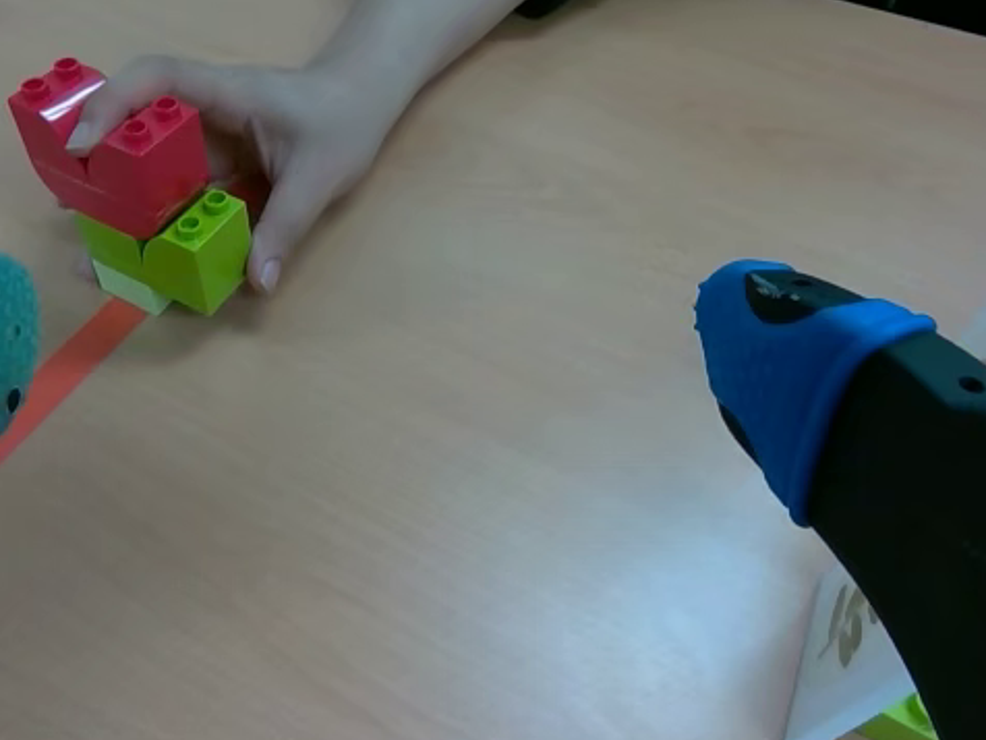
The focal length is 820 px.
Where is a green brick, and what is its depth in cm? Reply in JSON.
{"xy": [197, 253], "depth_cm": 30.8}
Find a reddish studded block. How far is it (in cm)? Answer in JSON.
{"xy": [143, 175], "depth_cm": 28.9}
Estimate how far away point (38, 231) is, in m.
0.384
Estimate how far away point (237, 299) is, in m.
0.360
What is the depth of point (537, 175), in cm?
42.0
